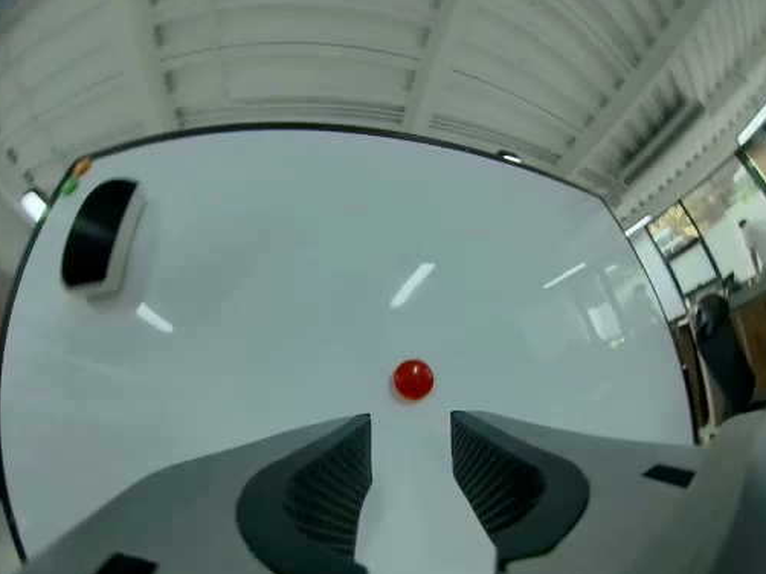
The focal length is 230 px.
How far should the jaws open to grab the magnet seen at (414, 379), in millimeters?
31 millimeters
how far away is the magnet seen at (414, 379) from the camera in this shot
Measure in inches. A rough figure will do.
7 inches
